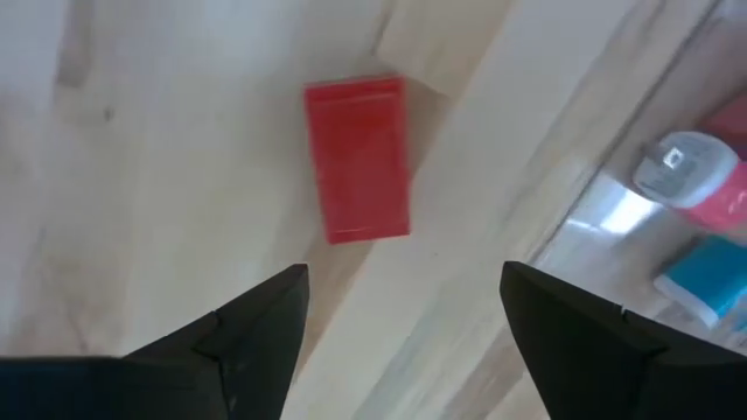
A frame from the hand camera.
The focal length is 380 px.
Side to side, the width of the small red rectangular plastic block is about 4cm.
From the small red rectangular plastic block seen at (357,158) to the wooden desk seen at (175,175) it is 8cm.
